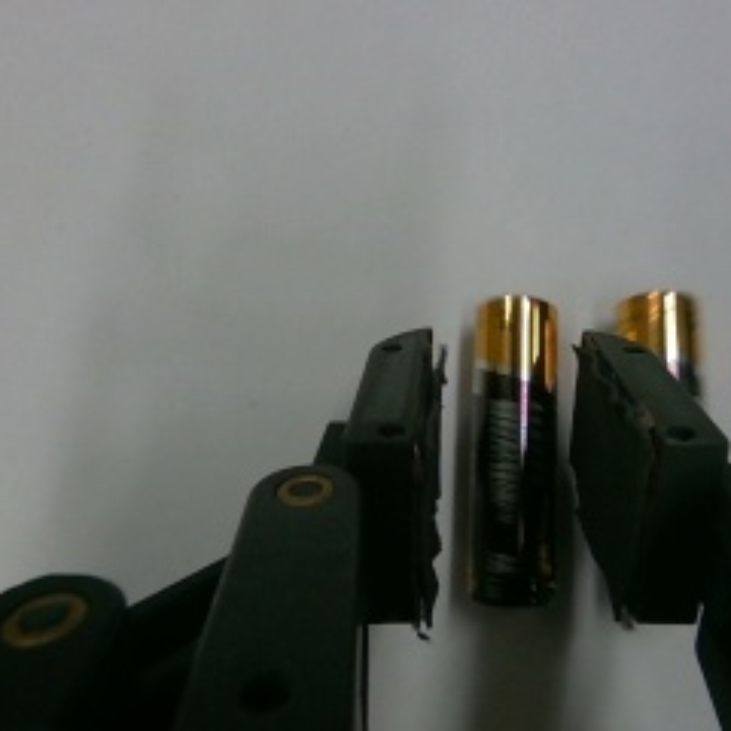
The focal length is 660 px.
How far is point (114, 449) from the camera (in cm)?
11.8
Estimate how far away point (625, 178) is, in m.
0.13
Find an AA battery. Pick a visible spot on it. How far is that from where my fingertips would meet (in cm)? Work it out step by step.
Where the fingertips would meet: at (500, 410), depth ~ 11.4 cm
AA battery: at (513, 458), depth ~ 9.3 cm
Forward = object depth - fingertip depth = 9.3 - 11.4 = -2.1 cm
Right of the fingertips ~ 0.0 cm
Down from the fingertips ~ 0.5 cm
Total distance = sqrt(forward**2 + right**2 + down**2) = sqrt((-2.1)**2 + 0.0**2 + 0.5**2) = 2.2 cm
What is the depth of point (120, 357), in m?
0.12
